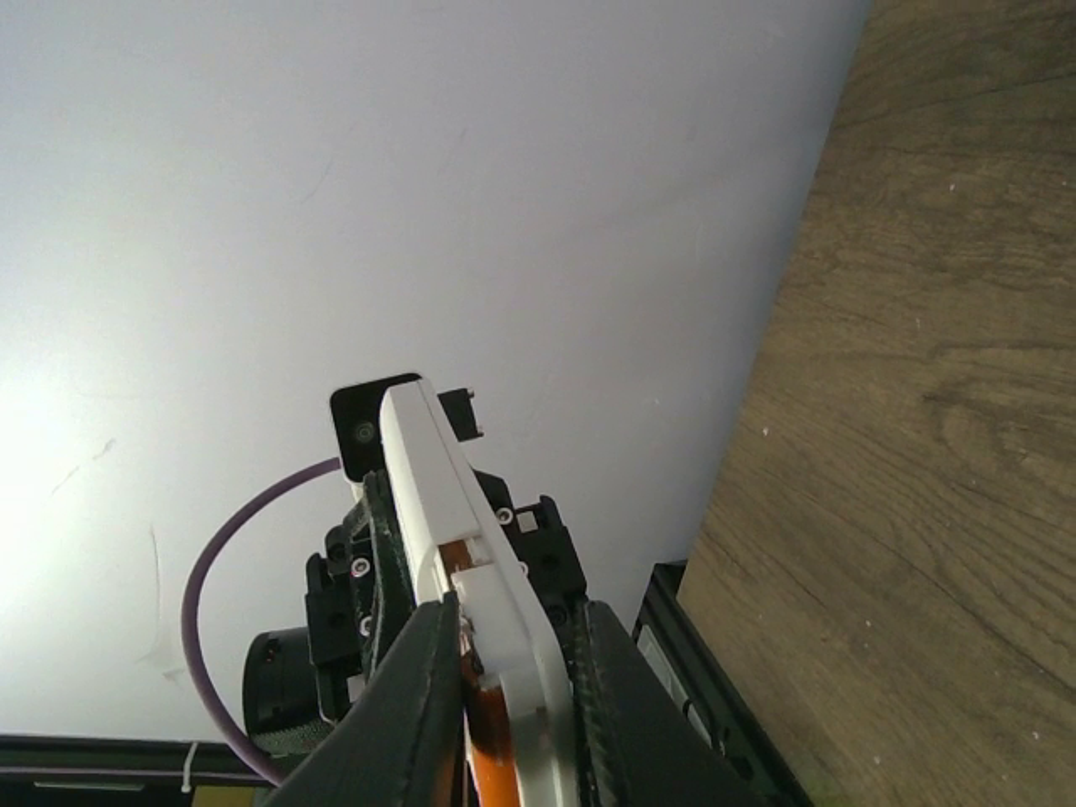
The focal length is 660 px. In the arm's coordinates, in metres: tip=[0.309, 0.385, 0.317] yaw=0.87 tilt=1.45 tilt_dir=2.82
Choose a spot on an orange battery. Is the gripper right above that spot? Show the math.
Orange battery: at (490, 752)
Spot straight below the gripper: (545, 640)
Offset right in the picture: about -0.006 m
Offset up in the picture: about -0.014 m
Picture right, in the arm's axes = (cos(yaw), sin(yaw)) = (cos(0.87), sin(0.87)) = (0.645, 0.764)
Picture up, in the arm's axes = (-sin(yaw), cos(yaw)) = (-0.764, 0.645)
Move = offset right * picture right + offset up * picture up = -0.006 * (0.645, 0.764) + (-0.014) * (-0.764, 0.645) = (0.007, -0.014) m
Target = tip + move = (0.309, 0.385) + (0.007, -0.014) = (0.316, 0.371) m
Distance to move = sqrt(0.007^2 + (-0.014)^2) = 0.016 m
Lined up (within 0.02 m)? 0.016 < 0.02, so yes
